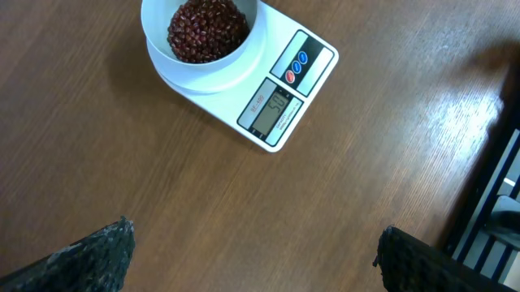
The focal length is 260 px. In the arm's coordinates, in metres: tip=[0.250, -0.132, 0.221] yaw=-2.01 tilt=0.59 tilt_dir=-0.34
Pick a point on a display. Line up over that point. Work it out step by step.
Display: at (277, 104)
Spot straight below the gripper: (271, 197)
Error right in the picture ~ 0.005 m
Error up in the picture ~ 0.113 m
Picture right, in the arm's axes = (cos(yaw), sin(yaw)) = (cos(-2.01), sin(-2.01)) = (-0.425, -0.905)
Picture up, in the arm's axes = (-sin(yaw), cos(yaw)) = (0.905, -0.425)
Move = error right * picture right + error up * picture up = 0.005 * (-0.425, -0.905) + 0.113 * (0.905, -0.425) = (0.100, -0.053) m
Target = tip + move = (0.250, -0.132) + (0.100, -0.053) = (0.350, -0.185) m
Length of the move = sqrt(0.100**2 + (-0.053)**2) = 0.113 m
Lined up already (within 0.02 m)? 0.113 >= 0.02, so no
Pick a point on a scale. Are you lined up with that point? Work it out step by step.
Scale: at (257, 93)
Spot straight below the gripper: (271, 197)
Error right in the picture ~ -0.019 m
Error up in the picture ~ 0.125 m
Picture right, in the arm's axes = (cos(yaw), sin(yaw)) = (cos(-2.01), sin(-2.01)) = (-0.425, -0.905)
Picture up, in the arm's axes = (-sin(yaw), cos(yaw)) = (0.905, -0.425)
Move = error right * picture right + error up * picture up = -0.019 * (-0.425, -0.905) + 0.125 * (0.905, -0.425) = (0.121, -0.036) m
Target = tip + move = (0.250, -0.132) + (0.121, -0.036) = (0.371, -0.168) m
Length of the move = sqrt(0.121**2 + (-0.036)**2) = 0.126 m
Lined up (within 0.02 m)? 0.126 >= 0.02, so no
